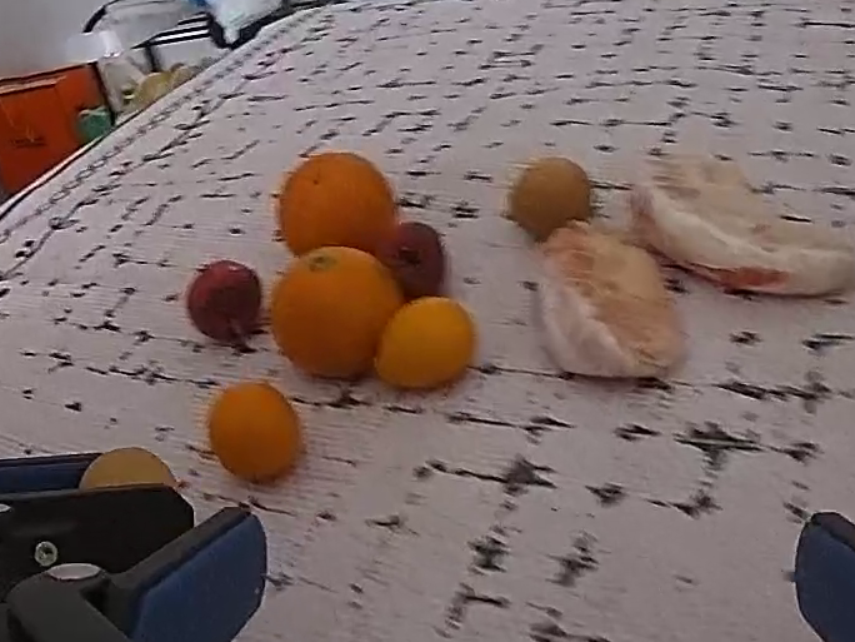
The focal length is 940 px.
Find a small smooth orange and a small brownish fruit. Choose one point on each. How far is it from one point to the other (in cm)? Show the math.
Small smooth orange: at (254, 428), depth ~ 22.6 cm
Small brownish fruit: at (414, 253), depth ~ 28.3 cm
Offset in the image plane ~ 5.7 cm
Depth offset = 28.3 - 22.6 = 5.7 cm
Distance = sqrt(offset in the image plane**2 + depth offset**2) = sqrt(5.7**2 + 5.7**2) = 8.1 cm
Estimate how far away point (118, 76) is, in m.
2.019
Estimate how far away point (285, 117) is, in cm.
45.3
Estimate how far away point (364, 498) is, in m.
0.221
